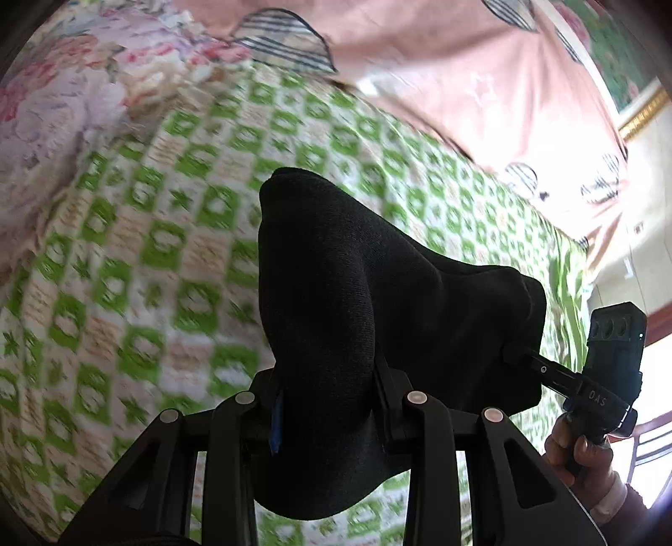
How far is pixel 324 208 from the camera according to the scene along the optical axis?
11.0 cm

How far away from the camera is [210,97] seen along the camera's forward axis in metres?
0.240

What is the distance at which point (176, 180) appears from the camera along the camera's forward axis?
8.05 inches

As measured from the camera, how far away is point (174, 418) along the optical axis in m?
0.061

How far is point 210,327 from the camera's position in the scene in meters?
0.190

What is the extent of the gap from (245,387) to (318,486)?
0.401ft

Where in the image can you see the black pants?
(378, 303)

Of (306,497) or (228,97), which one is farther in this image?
(228,97)

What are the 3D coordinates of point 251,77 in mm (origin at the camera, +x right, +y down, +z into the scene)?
(-112, -291, 269)

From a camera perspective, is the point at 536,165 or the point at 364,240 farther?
the point at 536,165

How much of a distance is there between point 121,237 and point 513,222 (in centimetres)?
64.6

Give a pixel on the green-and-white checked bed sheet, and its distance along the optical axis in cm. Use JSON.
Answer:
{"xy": [126, 261], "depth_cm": 17.0}

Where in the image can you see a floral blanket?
[51, 109]

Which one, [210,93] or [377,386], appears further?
[210,93]

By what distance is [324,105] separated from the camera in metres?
0.299

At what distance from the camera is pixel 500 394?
0.160m

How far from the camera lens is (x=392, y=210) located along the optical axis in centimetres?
30.4

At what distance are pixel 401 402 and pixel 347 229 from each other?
0.249ft

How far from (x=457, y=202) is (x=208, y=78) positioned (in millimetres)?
423

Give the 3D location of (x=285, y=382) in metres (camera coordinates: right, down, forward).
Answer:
(-0.017, 0.037, 0.091)
